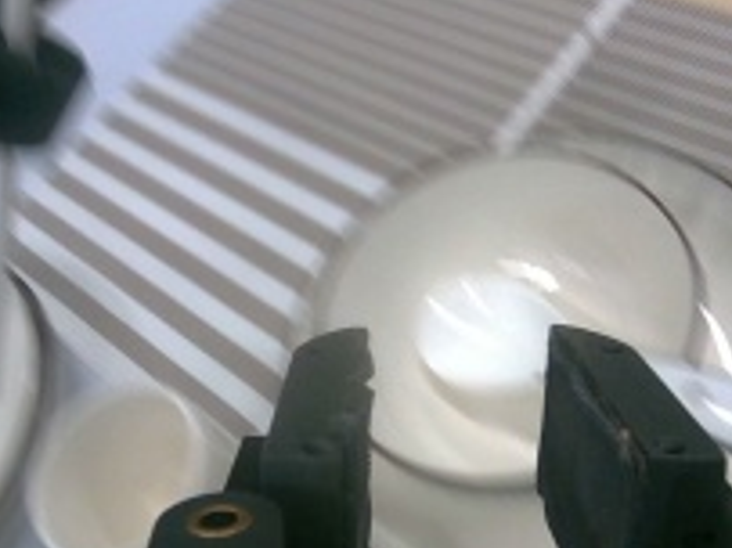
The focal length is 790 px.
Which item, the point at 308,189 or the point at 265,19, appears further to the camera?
the point at 265,19

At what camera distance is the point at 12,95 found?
0.182 m

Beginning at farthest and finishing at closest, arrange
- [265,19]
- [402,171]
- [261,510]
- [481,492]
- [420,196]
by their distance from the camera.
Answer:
[265,19], [402,171], [420,196], [481,492], [261,510]

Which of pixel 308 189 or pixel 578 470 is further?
pixel 308 189

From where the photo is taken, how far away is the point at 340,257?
0.856 ft

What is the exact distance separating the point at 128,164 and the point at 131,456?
20.0 cm

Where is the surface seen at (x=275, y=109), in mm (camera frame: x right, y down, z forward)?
(-46, -84, 415)

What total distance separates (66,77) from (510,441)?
0.559ft

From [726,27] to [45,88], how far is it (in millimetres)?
302

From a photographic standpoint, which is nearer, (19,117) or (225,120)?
(19,117)

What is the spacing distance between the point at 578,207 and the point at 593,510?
0.634ft

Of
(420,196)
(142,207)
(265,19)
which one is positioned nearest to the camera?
(420,196)

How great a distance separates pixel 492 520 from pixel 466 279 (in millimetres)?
86

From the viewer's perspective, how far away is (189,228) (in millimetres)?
388

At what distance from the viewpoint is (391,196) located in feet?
0.872

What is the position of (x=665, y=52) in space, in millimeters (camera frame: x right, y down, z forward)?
(136, -100, 361)

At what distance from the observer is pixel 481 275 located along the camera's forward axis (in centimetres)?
28.4

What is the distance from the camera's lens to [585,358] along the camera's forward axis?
90 millimetres

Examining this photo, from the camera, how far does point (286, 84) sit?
42.2cm

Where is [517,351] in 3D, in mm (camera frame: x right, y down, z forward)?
(49, 25, 251)

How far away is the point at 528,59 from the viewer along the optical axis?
383mm

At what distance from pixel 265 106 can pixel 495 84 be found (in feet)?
0.396

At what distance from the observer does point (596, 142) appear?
308 millimetres
